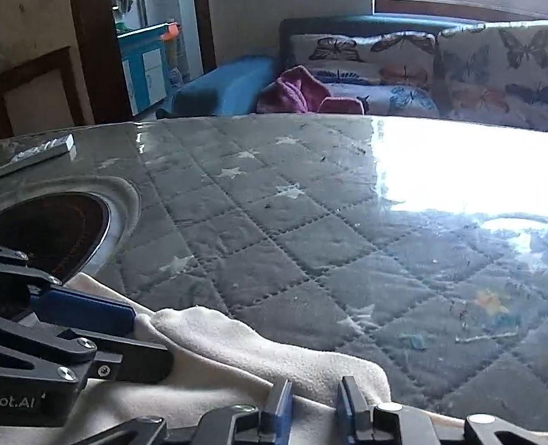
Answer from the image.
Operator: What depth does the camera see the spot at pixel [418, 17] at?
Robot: 169.0 centimetres.
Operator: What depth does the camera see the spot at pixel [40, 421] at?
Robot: 10.6 centimetres.
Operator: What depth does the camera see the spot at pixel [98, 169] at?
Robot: 47.6 centimetres.
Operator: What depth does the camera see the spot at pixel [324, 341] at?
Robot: 20.9 centimetres.
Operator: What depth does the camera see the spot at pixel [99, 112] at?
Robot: 237.8 centimetres.
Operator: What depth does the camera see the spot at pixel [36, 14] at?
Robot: 201.2 centimetres.
